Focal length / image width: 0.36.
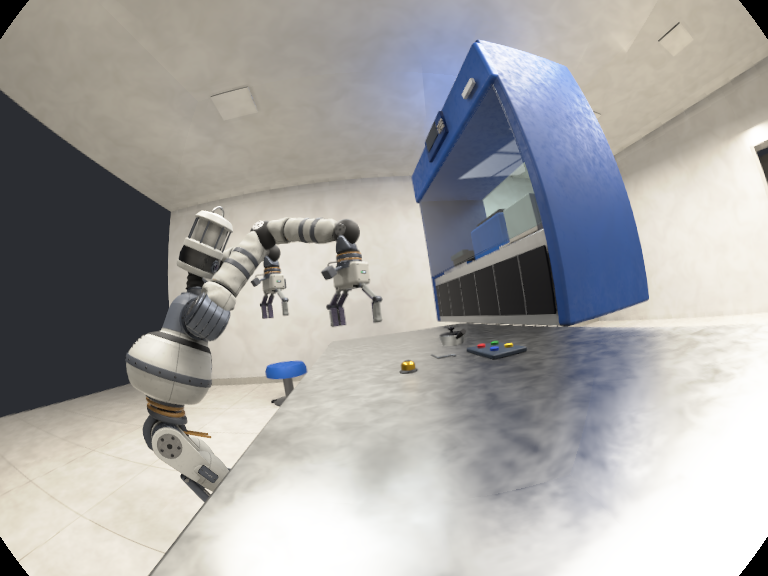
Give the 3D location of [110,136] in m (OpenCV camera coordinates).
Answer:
(-3.365, -1.864, 1.795)

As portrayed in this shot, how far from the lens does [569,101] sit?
1.225 meters

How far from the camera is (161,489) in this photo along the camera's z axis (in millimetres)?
971

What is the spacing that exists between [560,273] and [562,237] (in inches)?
6.74

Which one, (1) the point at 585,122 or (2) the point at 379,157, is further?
(2) the point at 379,157

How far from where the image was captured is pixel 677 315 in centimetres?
290.0

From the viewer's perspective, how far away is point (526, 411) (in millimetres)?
366

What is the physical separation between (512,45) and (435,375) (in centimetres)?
314.9

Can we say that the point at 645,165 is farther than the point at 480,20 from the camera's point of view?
Yes

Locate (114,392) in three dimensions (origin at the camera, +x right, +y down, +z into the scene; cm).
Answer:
(-482.8, 187.2, 298.0)

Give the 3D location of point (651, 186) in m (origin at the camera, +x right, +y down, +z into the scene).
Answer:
(4.957, -1.881, 3.127)

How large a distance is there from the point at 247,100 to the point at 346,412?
321.8 cm

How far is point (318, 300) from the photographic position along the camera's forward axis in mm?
4427

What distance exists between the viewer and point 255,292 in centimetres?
431.4

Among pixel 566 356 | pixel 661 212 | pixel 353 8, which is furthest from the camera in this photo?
pixel 661 212

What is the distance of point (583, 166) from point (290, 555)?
180.9cm

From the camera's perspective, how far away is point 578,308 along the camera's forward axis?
105.3 centimetres

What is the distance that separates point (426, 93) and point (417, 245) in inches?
101.40

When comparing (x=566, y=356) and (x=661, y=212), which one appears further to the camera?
(x=661, y=212)

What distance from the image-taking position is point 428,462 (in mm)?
284

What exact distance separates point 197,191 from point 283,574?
5.287 m

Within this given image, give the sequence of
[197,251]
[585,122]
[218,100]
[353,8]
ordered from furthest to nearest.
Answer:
[218,100]
[353,8]
[585,122]
[197,251]

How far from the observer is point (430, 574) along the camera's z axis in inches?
4.52
